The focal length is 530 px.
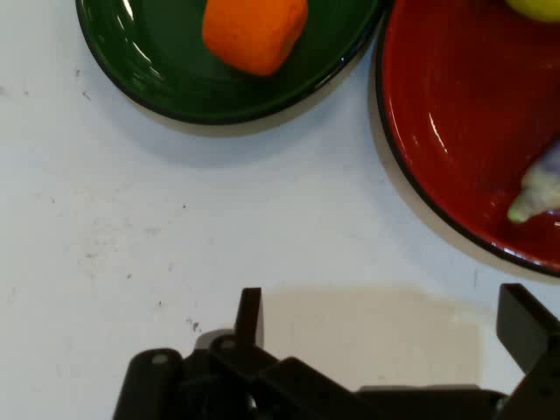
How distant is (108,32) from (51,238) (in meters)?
0.156

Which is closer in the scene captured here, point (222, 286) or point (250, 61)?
point (250, 61)

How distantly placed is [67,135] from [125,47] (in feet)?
0.275

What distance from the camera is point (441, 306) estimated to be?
324 mm

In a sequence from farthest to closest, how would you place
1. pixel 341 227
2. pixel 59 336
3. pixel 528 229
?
1. pixel 59 336
2. pixel 341 227
3. pixel 528 229

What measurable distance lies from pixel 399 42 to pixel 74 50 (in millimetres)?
246

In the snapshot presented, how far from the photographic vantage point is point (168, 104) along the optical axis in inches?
13.77

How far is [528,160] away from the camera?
31.5cm

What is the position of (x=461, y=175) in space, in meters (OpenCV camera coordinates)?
(0.108, -0.020, 0.318)

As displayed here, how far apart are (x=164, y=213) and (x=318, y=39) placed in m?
0.159

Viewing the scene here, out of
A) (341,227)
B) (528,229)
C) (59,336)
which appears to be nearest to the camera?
(528,229)

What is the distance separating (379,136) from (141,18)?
0.189 metres

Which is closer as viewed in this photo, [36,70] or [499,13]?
[499,13]

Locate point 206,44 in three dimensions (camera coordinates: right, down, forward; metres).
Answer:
(-0.045, -0.102, 0.327)

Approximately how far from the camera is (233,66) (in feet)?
1.125

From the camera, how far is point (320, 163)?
1.149ft

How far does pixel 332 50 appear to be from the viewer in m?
0.340

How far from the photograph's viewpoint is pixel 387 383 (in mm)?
329

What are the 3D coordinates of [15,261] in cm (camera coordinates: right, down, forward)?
(-20.1, 3.9, 40.4)

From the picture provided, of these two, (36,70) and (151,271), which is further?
(36,70)

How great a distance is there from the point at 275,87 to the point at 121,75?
103mm

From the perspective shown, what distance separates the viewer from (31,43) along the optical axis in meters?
0.418

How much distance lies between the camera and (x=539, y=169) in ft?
0.925
